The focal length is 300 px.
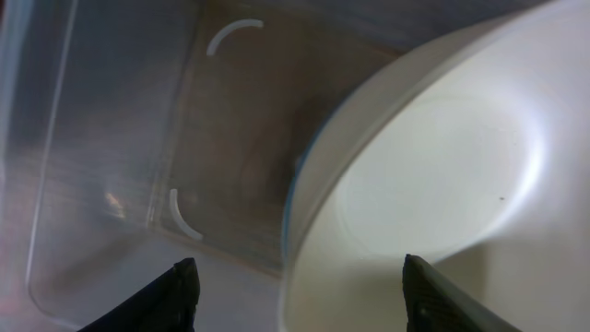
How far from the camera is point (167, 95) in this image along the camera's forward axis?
0.197m

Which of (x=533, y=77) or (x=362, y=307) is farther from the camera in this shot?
(x=362, y=307)

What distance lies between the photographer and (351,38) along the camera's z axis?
0.181 metres

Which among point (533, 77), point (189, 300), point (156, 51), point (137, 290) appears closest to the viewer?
point (189, 300)

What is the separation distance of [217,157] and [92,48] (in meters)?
0.109

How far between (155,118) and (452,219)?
193 millimetres

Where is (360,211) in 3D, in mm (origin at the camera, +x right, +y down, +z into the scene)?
(37, 25, 162)

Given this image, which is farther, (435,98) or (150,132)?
(150,132)

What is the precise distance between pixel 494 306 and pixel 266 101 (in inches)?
6.79

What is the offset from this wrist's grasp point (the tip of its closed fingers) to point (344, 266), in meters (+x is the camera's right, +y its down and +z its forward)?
(0.027, 0.018, 0.062)

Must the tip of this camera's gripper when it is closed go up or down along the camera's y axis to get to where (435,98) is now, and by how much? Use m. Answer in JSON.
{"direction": "up", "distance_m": 0.067}

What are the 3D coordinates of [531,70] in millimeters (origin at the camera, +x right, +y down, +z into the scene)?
(102, -40, 127)

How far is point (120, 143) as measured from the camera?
0.666 feet

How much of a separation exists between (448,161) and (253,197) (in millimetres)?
118

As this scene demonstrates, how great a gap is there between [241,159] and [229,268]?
0.256ft

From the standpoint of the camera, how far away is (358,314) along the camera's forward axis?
5.89 inches

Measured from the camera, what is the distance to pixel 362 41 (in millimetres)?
181

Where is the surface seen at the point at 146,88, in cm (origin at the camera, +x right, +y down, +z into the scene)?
(-9.7, -5.1, 19.7)

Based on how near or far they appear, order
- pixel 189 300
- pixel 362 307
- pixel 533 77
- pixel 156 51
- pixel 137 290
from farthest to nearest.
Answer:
pixel 137 290
pixel 156 51
pixel 362 307
pixel 533 77
pixel 189 300

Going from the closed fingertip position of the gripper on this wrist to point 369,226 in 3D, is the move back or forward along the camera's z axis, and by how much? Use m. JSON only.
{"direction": "forward", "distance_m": 0.070}

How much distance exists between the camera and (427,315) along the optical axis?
0.251 feet

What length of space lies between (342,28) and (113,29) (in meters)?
0.147

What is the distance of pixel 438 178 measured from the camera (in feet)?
0.513

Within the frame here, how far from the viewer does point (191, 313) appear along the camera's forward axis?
0.090m

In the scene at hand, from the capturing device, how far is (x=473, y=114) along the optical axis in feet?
0.474

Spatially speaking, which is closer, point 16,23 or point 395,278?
point 395,278

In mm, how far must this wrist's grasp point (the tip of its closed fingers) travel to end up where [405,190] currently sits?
91
